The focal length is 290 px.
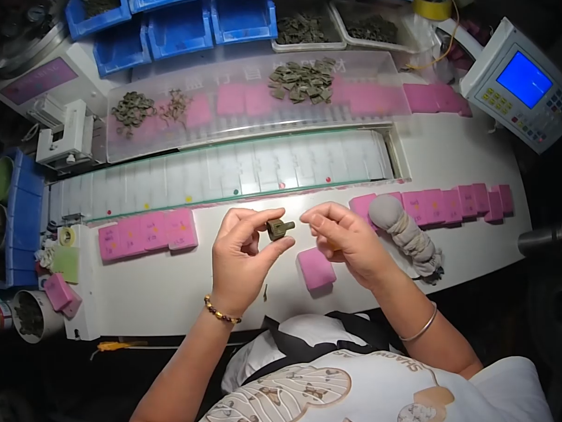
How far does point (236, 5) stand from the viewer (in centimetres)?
52.4

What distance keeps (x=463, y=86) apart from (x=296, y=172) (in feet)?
1.290

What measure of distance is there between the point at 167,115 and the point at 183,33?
23.9 centimetres

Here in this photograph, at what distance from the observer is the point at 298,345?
1.143 feet

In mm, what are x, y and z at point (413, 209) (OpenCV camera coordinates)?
(281, -4, 554)

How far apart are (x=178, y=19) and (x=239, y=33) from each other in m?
0.214

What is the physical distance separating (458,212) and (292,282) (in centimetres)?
41.0

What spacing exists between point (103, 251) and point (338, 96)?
2.028 ft

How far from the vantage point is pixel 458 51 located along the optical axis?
0.620m

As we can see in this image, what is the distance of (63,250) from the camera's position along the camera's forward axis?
482mm

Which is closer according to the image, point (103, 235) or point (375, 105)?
point (103, 235)

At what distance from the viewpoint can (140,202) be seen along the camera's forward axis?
1.800 ft

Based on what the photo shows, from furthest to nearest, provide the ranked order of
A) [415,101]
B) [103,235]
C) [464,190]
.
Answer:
[415,101] > [464,190] > [103,235]

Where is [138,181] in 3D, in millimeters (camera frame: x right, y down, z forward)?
(-308, -66, 560)

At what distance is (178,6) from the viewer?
0.533 metres

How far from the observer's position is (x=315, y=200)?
1.885 ft

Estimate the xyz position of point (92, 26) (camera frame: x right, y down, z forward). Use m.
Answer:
(-0.316, -0.329, 0.335)

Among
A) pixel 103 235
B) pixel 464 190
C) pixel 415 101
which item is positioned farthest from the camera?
pixel 415 101

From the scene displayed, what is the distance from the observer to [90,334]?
1.526 ft

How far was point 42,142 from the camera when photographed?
18.29 inches

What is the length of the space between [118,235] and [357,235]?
1.517ft

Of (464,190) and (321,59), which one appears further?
(464,190)
